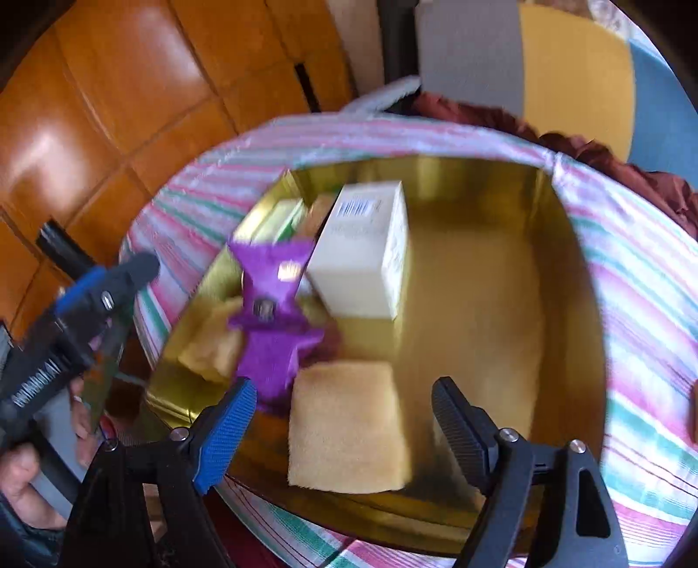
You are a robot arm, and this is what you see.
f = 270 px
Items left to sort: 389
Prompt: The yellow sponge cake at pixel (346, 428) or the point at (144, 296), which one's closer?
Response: yellow sponge cake at pixel (346, 428)

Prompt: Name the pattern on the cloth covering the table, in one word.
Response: Striped

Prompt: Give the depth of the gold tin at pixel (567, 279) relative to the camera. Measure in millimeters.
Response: 137

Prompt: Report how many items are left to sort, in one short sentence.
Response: There are 389 items left to sort.

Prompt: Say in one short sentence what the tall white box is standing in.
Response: The tall white box is in the gold container.

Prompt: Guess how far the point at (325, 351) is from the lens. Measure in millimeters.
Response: 193

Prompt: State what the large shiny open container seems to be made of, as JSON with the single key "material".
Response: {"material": "metal"}

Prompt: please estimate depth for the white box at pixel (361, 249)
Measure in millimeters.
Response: 162

